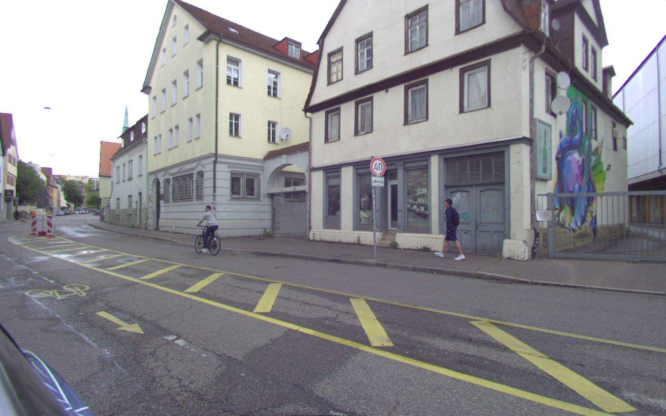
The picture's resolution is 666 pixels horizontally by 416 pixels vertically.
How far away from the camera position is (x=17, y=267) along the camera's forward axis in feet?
31.5

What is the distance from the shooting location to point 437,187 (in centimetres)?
1257

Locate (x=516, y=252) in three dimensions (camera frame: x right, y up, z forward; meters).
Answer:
(5.67, -1.32, 10.40)

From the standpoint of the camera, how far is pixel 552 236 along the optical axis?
34.8 feet

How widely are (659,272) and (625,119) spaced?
1621 cm

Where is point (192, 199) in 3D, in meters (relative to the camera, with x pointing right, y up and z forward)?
(-8.17, 0.41, 20.94)

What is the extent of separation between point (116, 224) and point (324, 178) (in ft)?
97.7

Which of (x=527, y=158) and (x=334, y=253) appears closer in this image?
(x=527, y=158)

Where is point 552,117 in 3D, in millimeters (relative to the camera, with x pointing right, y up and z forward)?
(7894, 3074, 12182)

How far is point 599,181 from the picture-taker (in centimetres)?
1617

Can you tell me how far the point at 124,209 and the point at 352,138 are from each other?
92.0ft

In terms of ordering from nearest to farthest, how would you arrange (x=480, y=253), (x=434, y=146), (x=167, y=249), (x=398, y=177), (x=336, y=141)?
(x=480, y=253)
(x=434, y=146)
(x=398, y=177)
(x=167, y=249)
(x=336, y=141)

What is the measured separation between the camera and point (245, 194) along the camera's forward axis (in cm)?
2036

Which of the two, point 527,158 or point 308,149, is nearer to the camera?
point 527,158

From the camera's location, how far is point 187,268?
31.1 feet

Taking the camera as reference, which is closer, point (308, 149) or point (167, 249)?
point (167, 249)

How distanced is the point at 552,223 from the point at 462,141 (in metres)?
4.12

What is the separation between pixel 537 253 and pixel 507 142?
3.41 m

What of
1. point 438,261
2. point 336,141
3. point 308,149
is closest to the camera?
point 438,261

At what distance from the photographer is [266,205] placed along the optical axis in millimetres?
20964

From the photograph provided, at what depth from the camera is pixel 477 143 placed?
454 inches

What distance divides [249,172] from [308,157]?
4478mm

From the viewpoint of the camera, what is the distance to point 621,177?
19220 mm
